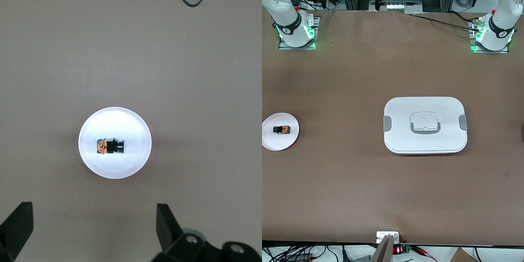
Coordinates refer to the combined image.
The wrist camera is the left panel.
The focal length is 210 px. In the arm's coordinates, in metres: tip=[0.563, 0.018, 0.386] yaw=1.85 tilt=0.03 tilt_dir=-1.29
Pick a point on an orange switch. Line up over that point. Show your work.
Orange switch: at (109, 146)
Where the gripper would land: (109, 137)
Error right in the picture ≈ 0.001 m
Error up in the picture ≈ -0.017 m
Picture right, in the arm's axes = (cos(yaw), sin(yaw)) = (cos(1.85), sin(1.85)) = (-0.276, 0.961)
Picture up, in the arm's axes = (-sin(yaw), cos(yaw)) = (-0.961, -0.276)
Move = error right · picture right + error up · picture up = 0.001 · (-0.276, 0.961) + (-0.017) · (-0.961, -0.276) = (0.016, 0.006) m
Goal = tip + move = (0.563, 0.018) + (0.016, 0.006) = (0.579, 0.024) m
Length of the move = √(0.016² + 0.006²) = 0.017 m
Lined up before the move (within 0.02 m)? 0.017 < 0.02, so yes
